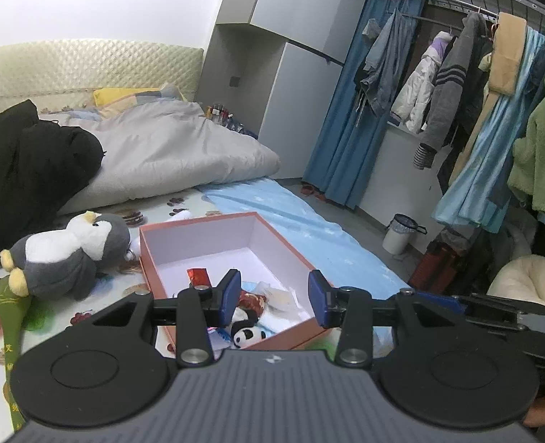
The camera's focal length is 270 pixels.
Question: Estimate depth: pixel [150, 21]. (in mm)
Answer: That's 1401 millimeters.

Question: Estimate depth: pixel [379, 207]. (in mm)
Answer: That's 2388 millimeters.

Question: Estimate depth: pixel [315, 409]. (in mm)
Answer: That's 44 millimeters.

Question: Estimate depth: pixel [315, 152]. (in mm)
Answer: That's 2574 millimeters.

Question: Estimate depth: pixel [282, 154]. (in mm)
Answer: That's 2356 millimeters.

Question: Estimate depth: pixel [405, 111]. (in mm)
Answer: That's 1443 millimeters.

